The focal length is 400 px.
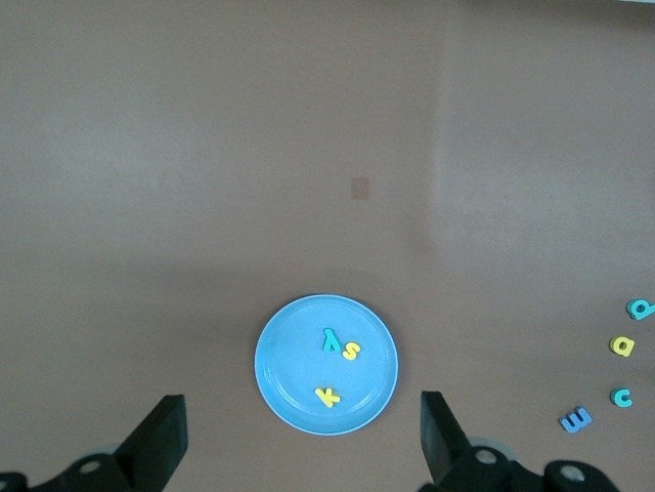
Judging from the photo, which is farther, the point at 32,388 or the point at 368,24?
the point at 32,388

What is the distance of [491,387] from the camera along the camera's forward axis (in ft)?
1.825

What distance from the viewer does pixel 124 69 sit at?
1.826ft

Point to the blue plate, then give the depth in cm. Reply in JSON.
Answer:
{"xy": [292, 369], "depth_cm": 56.4}

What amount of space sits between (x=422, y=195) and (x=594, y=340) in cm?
31.2

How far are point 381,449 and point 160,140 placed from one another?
1.784ft

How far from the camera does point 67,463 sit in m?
0.600

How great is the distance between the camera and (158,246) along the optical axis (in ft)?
1.873

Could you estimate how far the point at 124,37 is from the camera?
0.553m

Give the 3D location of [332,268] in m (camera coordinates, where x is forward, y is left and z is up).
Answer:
(0.559, -0.002, -0.025)

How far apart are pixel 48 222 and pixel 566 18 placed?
0.774m

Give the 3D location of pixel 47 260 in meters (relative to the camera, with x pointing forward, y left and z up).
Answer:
(0.582, 0.419, -0.015)

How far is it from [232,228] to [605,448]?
0.608m

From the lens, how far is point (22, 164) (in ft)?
1.886

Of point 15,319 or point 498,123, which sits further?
point 15,319

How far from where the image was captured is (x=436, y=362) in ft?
1.833

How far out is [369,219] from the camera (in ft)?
1.808
